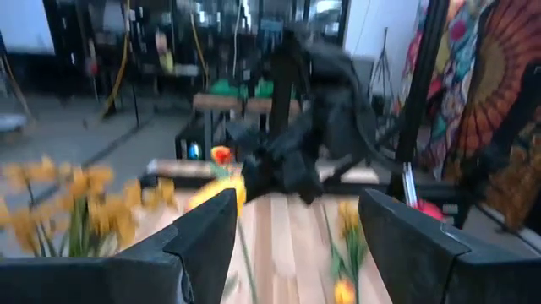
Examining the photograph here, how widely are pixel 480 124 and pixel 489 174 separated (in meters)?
1.938

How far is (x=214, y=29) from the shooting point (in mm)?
3940

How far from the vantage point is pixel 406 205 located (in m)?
0.087

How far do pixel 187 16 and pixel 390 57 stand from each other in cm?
294.4

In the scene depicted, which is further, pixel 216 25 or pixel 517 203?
pixel 216 25

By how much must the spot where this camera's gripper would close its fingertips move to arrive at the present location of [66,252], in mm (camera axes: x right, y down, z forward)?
(-196, 69, 133)

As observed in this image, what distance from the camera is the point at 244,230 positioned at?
627 millimetres

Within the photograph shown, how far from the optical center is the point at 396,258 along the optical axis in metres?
0.080

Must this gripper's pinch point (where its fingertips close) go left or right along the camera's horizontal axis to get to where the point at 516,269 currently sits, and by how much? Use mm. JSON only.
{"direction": "right", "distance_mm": 30}

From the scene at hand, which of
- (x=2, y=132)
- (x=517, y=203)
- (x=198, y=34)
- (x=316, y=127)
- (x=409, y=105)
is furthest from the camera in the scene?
(x=198, y=34)

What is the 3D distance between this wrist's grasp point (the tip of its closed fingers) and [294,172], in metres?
0.250

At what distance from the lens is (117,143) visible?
10.704 ft

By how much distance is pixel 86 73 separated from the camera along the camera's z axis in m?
4.313

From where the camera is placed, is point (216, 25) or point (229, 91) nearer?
point (229, 91)

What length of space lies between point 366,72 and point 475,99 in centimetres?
211.8

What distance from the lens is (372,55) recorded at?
163.06 inches

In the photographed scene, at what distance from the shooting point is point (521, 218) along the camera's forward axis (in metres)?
2.124

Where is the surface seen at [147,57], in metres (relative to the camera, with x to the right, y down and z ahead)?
(-1.879, -1.449, 4.063)

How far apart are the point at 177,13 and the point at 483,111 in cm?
388.4

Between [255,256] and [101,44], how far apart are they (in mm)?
4580

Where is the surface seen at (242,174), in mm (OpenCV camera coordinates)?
(-47, 29, 410)

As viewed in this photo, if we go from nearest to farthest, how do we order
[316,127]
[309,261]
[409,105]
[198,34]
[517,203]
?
[316,127]
[309,261]
[409,105]
[517,203]
[198,34]

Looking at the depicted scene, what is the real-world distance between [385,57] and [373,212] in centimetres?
435.1

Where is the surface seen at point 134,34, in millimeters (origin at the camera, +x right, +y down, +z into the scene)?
(-2008, -1749, 3934)

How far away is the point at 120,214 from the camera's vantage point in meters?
0.242

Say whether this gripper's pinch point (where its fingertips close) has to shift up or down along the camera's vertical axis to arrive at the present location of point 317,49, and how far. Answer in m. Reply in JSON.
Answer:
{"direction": "up", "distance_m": 0.168}
